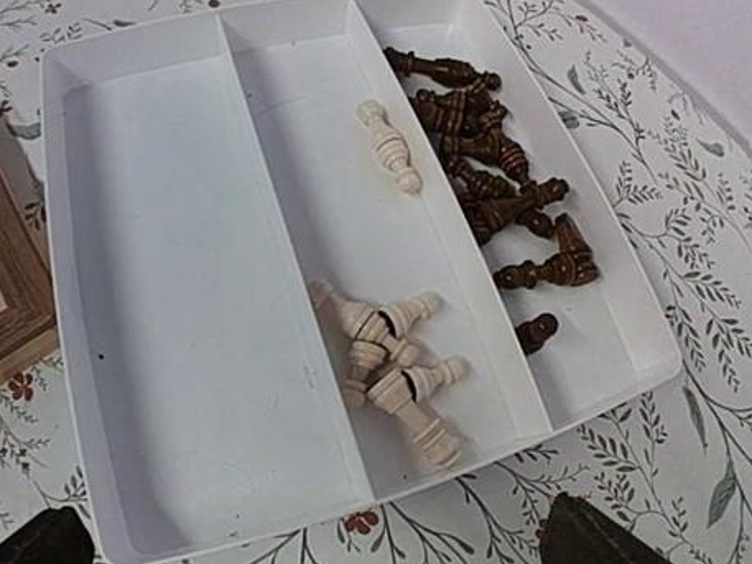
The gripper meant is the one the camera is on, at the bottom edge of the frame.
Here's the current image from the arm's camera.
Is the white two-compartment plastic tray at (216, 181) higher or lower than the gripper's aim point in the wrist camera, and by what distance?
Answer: up 1 mm
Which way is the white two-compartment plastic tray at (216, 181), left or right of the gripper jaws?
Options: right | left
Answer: left
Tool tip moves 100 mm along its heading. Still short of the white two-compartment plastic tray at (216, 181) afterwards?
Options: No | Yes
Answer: Yes
